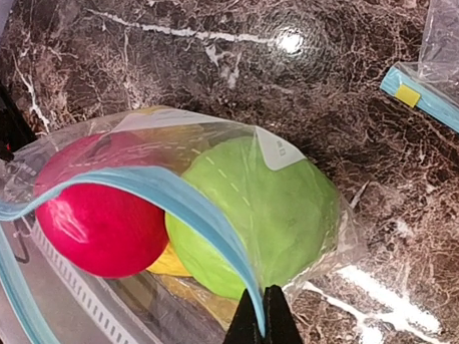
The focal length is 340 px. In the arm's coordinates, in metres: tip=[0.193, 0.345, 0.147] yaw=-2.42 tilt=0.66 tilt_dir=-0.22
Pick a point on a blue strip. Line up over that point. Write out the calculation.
Blue strip: at (446, 112)
Going straight down, the gripper lands at: (305, 261)
Offset right in the picture ≈ 0.064 m
Offset up in the picture ≈ 0.066 m
Picture right, in the arm's axes = (cos(yaw), sin(yaw)) = (cos(-2.42), sin(-2.42)) = (-0.751, -0.661)
Picture up, in the arm's axes = (-sin(yaw), cos(yaw)) = (0.661, -0.751)
Move = offset right * picture right + offset up * picture up = 0.064 * (-0.751, -0.661) + 0.066 * (0.661, -0.751) = (-0.004, -0.092) m
Goal = tip + move = (0.193, 0.345) + (-0.004, -0.092) = (0.189, 0.253) m
Length of the move = sqrt((-0.004)^2 + (-0.092)^2) = 0.092 m
Lined up before the move (within 0.02 m)? 0.092 >= 0.02, so no
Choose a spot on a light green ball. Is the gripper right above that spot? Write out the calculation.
Light green ball: at (282, 211)
Going straight down, the gripper lands at: (305, 261)
Offset right in the picture ≈ -0.007 m
Offset up in the picture ≈ 0.022 m
Picture right, in the arm's axes = (cos(yaw), sin(yaw)) = (cos(-2.42), sin(-2.42)) = (-0.751, -0.661)
Picture up, in the arm's axes = (-sin(yaw), cos(yaw)) = (0.661, -0.751)
Move = offset right * picture right + offset up * picture up = -0.007 * (-0.751, -0.661) + 0.022 * (0.661, -0.751) = (0.020, -0.012) m
Goal = tip + move = (0.193, 0.345) + (0.020, -0.012) = (0.213, 0.333) m
Length of the move = sqrt(0.020^2 + (-0.012)^2) = 0.023 m
Lined up (within 0.02 m)? 0.023 >= 0.02, so no
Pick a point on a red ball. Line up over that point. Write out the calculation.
Red ball: at (103, 228)
Going straight down, the gripper lands at: (305, 261)
Offset right in the picture ≈ -0.084 m
Offset up in the picture ≈ 0.010 m
Picture right, in the arm's axes = (cos(yaw), sin(yaw)) = (cos(-2.42), sin(-2.42)) = (-0.751, -0.661)
Picture up, in the arm's axes = (-sin(yaw), cos(yaw)) = (0.661, -0.751)
Move = offset right * picture right + offset up * picture up = -0.084 * (-0.751, -0.661) + 0.010 * (0.661, -0.751) = (0.070, 0.048) m
Goal = tip + move = (0.193, 0.345) + (0.070, 0.048) = (0.263, 0.393) m
Length of the move = sqrt(0.070^2 + 0.048^2) = 0.085 m
Lined up before the move (within 0.02 m)? 0.085 >= 0.02, so no
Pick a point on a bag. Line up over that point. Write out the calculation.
Bag: at (129, 226)
Going straight down, the gripper lands at: (305, 261)
Offset right in the picture ≈ -0.078 m
Offset up in the picture ≈ 0.010 m
Picture right, in the arm's axes = (cos(yaw), sin(yaw)) = (cos(-2.42), sin(-2.42)) = (-0.751, -0.661)
Picture up, in the arm's axes = (-sin(yaw), cos(yaw)) = (0.661, -0.751)
Move = offset right * picture right + offset up * picture up = -0.078 * (-0.751, -0.661) + 0.010 * (0.661, -0.751) = (0.065, 0.044) m
Goal = tip + move = (0.193, 0.345) + (0.065, 0.044) = (0.258, 0.389) m
Length of the move = sqrt(0.065^2 + 0.044^2) = 0.078 m
Lined up before the move (within 0.02 m)? 0.078 >= 0.02, so no
